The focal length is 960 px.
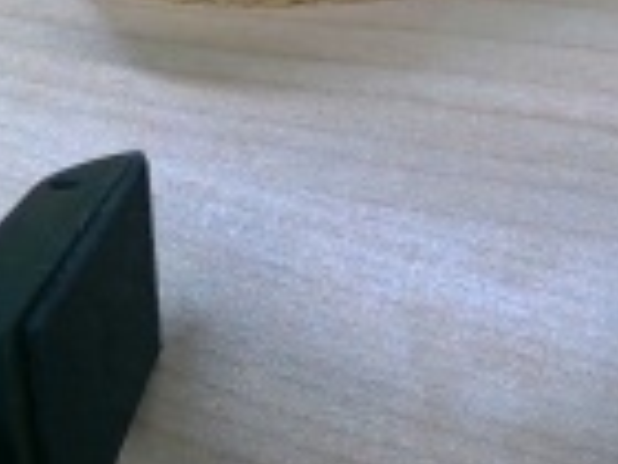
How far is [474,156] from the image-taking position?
0.386 ft

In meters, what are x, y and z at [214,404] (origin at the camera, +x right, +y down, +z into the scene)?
(-0.010, 0.019, 0.106)

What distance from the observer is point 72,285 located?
0.074m

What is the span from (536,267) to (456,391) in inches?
0.70

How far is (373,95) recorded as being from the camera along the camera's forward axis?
0.401 ft

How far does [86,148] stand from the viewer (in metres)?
0.121

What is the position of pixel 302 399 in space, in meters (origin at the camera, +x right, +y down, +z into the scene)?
(-0.001, 0.018, 0.106)

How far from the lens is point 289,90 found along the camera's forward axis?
0.123 meters

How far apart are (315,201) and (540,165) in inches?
1.10

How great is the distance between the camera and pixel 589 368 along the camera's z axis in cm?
10.5

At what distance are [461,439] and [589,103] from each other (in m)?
0.047

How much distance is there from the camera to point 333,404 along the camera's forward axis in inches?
4.13

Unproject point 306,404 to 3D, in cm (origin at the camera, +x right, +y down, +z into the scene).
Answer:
(0.0, 1.9, 10.5)

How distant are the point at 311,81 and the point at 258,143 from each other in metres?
0.011

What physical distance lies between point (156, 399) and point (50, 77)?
0.046m

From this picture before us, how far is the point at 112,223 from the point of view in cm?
8.3

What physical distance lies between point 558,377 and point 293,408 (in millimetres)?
29

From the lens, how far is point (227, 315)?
0.362 ft
